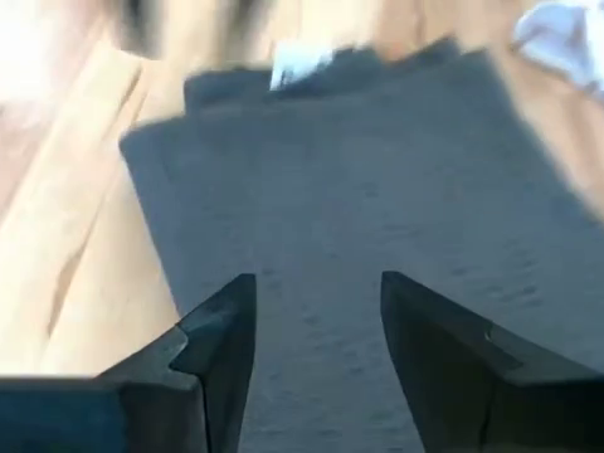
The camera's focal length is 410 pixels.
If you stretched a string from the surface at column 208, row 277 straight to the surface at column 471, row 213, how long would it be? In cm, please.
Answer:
Close to 13.3 cm.
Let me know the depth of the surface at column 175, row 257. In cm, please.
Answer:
The surface at column 175, row 257 sits about 17.7 cm away.
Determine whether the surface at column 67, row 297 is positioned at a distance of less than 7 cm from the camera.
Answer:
no
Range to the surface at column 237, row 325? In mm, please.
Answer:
The surface at column 237, row 325 sits about 80 mm away.
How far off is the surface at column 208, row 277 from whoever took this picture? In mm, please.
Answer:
About 176 mm from the camera.
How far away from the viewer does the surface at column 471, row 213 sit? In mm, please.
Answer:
209 mm.
